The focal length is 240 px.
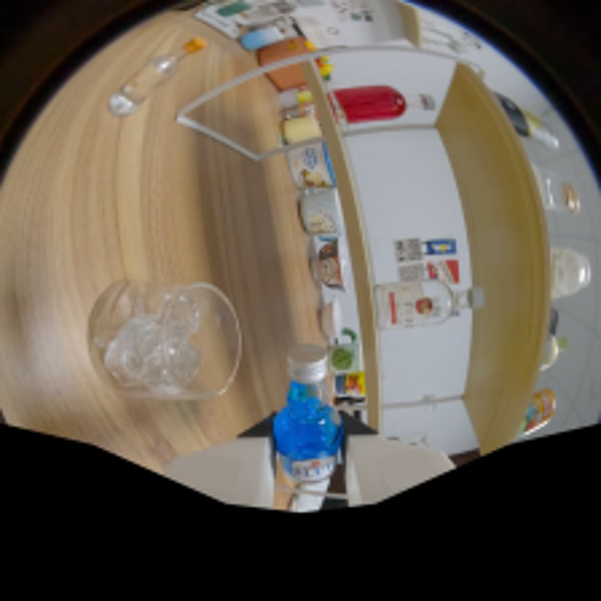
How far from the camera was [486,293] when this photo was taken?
0.790 ft

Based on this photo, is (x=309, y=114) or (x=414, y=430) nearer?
(x=309, y=114)

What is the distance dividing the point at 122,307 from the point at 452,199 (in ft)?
7.170

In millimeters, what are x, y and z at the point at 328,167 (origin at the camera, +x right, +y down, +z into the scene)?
(65, -314, 481)

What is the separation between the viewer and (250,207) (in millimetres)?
331

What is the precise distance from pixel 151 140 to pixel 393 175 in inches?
78.14

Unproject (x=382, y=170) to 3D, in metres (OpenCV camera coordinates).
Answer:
(0.689, -1.114, 1.667)

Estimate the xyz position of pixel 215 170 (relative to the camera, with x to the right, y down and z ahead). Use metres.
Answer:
(-0.107, -0.167, 0.248)

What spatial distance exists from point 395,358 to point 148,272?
85.66 inches

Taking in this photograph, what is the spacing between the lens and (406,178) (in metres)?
1.624

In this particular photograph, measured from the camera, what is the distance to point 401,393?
2.078m

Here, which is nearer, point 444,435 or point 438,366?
point 438,366

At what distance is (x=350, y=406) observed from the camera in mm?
683

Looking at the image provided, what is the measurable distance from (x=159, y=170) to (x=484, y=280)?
40.3 cm

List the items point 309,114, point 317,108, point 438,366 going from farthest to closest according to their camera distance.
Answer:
point 438,366
point 309,114
point 317,108

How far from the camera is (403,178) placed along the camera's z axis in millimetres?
1632

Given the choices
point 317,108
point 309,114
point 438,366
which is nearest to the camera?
point 317,108

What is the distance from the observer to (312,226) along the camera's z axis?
21.83 inches

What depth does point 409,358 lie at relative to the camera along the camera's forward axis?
77.83 inches

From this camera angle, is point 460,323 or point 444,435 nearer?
point 460,323

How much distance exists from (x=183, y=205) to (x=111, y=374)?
171mm

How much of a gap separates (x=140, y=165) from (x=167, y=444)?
0.797 feet

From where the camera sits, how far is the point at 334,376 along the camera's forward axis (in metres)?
0.695
